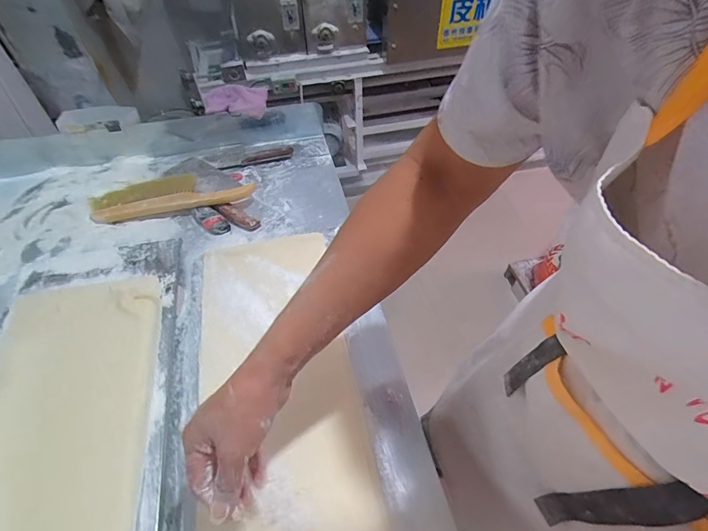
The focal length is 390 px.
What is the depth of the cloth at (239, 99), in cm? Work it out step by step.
Edges: (203, 97), (266, 102)
Actual span ≈ 15.0 cm
Span in the image = sqrt((266 - 203)^2 + (102 - 97)^2) = 63 px
Distance = focal length * actual span / span in the image = 390 * 15.0 / 63 = 92.9 cm
